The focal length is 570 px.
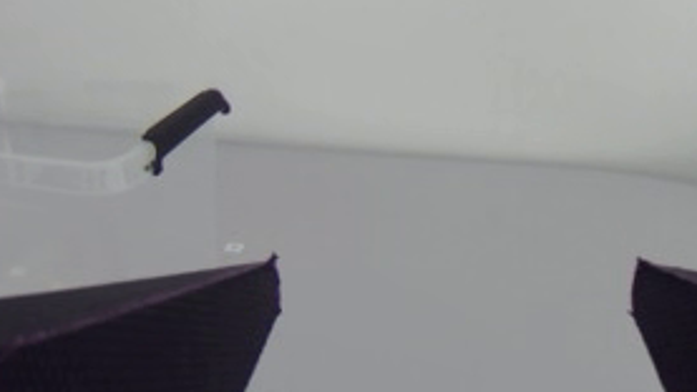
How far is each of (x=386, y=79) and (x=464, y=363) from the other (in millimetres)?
436

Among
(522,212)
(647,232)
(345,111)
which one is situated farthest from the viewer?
(345,111)

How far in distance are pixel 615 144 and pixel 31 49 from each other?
93.8 cm

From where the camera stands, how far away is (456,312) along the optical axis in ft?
1.524

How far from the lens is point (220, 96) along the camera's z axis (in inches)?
16.42

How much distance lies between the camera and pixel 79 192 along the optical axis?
30.3 centimetres

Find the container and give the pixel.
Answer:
(33, 154)

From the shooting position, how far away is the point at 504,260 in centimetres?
53.4

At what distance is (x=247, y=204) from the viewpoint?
65.1cm

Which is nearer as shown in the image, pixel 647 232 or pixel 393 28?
pixel 647 232

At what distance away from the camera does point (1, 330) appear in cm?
5.2

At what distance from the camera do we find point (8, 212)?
0.345m

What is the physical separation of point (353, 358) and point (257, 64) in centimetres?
48.0

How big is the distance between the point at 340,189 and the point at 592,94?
34.9cm

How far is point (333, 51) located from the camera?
743mm

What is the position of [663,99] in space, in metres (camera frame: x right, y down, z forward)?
(0.415, -0.124, 0.671)

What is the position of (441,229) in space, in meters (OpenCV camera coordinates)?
(0.096, 0.036, 0.592)

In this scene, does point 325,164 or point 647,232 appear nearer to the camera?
point 647,232
